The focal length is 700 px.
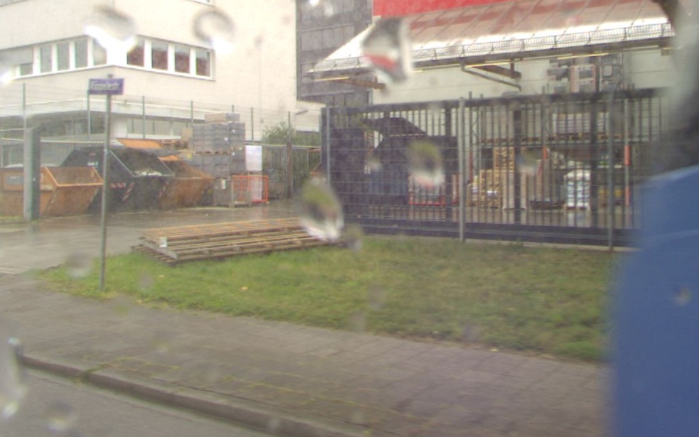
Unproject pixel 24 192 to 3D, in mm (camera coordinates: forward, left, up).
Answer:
(21247, 9686, 781)

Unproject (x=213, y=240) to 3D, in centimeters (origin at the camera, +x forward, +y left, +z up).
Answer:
(1134, 218, -33)

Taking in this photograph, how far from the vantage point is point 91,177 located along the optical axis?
73.2 ft

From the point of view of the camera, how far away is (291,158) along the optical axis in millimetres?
32388

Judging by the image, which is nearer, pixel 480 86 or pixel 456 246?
pixel 456 246

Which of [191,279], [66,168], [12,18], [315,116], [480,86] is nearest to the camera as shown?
[191,279]

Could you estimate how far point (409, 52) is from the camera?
75.4 feet

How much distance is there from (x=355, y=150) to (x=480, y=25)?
15.7 metres

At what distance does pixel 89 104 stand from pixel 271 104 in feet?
39.2

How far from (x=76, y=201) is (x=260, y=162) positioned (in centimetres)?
815

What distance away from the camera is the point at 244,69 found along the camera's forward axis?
122 feet

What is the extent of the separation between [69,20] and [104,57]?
481 cm

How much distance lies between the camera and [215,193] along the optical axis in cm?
2601

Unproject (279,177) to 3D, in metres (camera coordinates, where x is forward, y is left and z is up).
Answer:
(34.82, 3.47, 2.00)

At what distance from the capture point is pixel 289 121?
40.5m

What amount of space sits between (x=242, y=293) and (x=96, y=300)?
1799 millimetres

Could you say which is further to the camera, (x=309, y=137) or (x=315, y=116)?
(x=315, y=116)

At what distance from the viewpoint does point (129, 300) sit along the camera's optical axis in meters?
8.61

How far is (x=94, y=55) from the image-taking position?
31884mm

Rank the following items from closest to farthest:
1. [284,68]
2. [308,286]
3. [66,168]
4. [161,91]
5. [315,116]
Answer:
1. [308,286]
2. [66,168]
3. [161,91]
4. [284,68]
5. [315,116]

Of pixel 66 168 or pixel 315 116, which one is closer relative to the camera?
pixel 66 168

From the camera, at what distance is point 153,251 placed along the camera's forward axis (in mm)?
11114

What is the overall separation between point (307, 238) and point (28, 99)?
2744 centimetres
